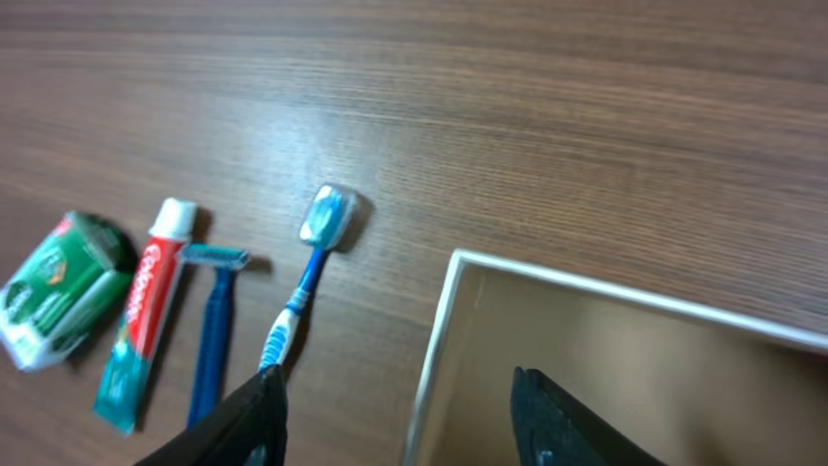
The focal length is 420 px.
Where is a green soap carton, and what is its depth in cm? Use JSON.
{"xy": [67, 285], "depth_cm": 24.7}
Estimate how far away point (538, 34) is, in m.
0.23
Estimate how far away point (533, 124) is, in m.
0.22
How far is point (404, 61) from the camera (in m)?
0.24
